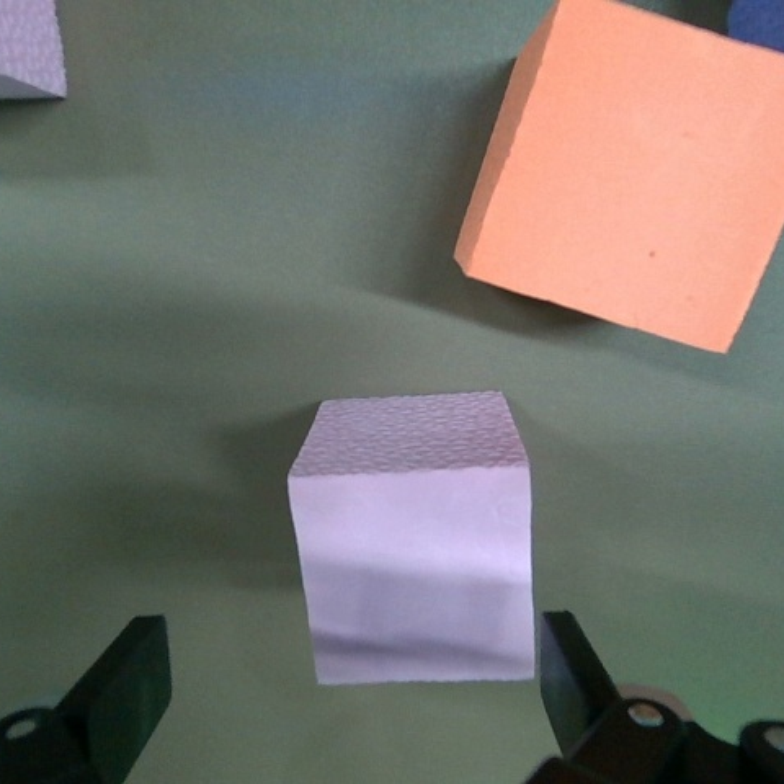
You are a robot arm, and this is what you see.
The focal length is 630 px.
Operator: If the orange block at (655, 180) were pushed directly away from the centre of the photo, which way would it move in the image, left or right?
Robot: Right.
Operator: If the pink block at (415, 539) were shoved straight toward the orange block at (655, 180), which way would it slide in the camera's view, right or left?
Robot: Right.
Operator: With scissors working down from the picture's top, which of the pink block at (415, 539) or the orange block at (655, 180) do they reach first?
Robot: The orange block.
